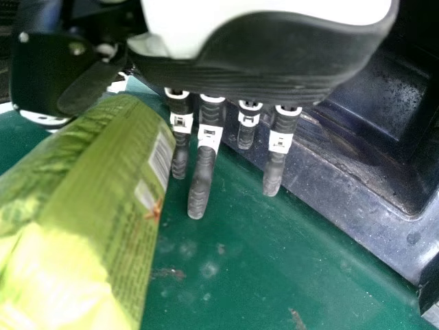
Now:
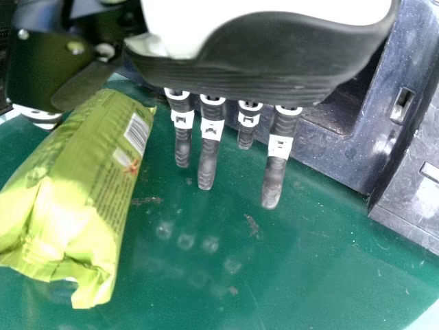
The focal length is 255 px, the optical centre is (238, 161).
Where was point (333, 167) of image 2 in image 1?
[389, 250]
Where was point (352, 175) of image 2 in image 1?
[408, 263]
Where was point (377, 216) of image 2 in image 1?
[432, 317]
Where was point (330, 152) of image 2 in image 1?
[391, 233]
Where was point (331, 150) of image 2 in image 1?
[392, 230]
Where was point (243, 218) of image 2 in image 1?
[287, 313]
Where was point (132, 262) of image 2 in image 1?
out of view
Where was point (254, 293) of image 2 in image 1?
out of view
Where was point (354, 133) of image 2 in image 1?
[424, 216]
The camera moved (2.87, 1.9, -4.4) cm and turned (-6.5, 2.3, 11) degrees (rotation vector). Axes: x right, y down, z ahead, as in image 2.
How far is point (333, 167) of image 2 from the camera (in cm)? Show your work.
Match in image 1: (389, 250)
Lens distortion: too large to triangulate
Estimated depth ≈ 21.5 cm
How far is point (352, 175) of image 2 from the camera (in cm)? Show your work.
Match in image 1: (408, 263)
Lens distortion: too large to triangulate
Estimated depth ≈ 20.8 cm
